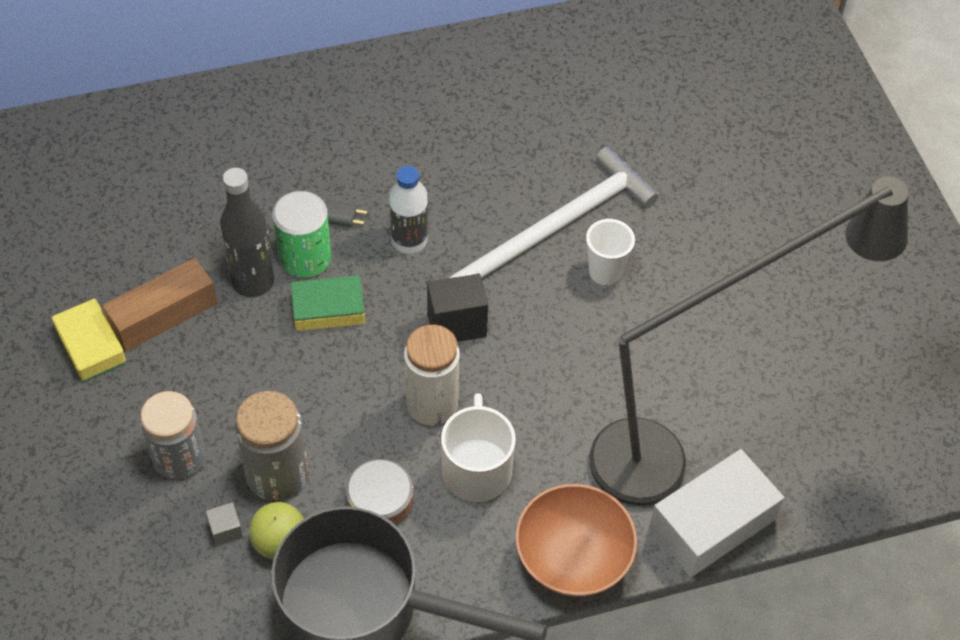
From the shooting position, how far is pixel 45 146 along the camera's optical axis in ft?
7.554

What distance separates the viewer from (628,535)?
6.354 feet

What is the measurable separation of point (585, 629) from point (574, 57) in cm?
107.8

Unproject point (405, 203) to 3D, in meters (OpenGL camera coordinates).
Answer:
(-0.102, 0.159, -2.120)

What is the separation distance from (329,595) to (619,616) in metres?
1.082

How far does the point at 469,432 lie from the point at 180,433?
1.221ft

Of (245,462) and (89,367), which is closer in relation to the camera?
(245,462)

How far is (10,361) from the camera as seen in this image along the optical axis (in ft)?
6.878

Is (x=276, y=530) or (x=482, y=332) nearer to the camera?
(x=276, y=530)

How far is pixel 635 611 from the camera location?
288.7 centimetres

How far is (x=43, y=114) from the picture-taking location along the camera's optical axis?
2336 millimetres

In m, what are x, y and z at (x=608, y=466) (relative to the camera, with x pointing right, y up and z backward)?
(0.167, -0.190, -2.009)

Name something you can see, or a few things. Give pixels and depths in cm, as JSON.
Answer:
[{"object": "cup", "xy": [608, 250], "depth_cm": 219.5}, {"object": "block", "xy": [160, 304], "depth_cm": 208.8}]

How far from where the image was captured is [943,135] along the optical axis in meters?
3.543

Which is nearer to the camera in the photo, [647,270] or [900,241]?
[900,241]

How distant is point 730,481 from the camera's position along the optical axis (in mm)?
1950

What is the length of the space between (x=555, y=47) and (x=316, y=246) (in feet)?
1.855

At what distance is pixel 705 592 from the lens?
114.60 inches
